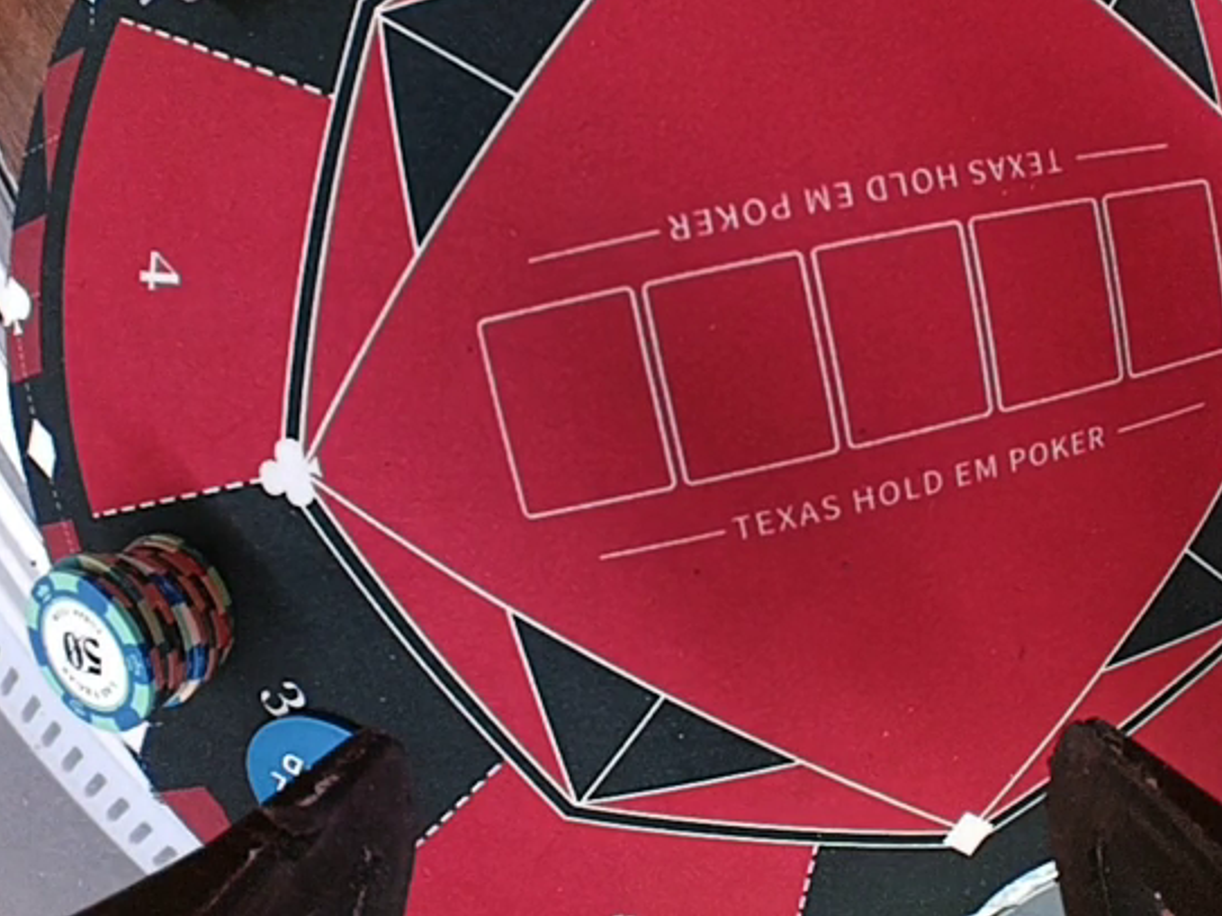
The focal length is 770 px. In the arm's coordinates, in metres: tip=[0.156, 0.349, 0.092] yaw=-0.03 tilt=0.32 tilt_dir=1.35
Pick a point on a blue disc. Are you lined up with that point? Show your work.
Blue disc: at (286, 748)
Where the gripper would land: (708, 580)
Gap right in the image ≈ -0.115 m
Gap up in the image ≈ -0.049 m
Image right, in the arm's axes = (cos(yaw), sin(yaw)) = (cos(-0.03), sin(-0.03)) = (1.000, -0.030)
Image up, in the arm's axes = (-sin(yaw), cos(yaw)) = (0.030, 1.000)
Move = gap right * image right + gap up * image up = -0.115 * (1.000, -0.030) + (-0.049) * (0.030, 1.000) = (-0.116, -0.046) m
Goal = tip + move = (0.156, 0.349) + (-0.116, -0.046) = (0.040, 0.303) m
Length of the move = sqrt((-0.116)^2 + (-0.046)^2) = 0.125 m
Lined up (within 0.02 m)? 0.125 >= 0.02, so no
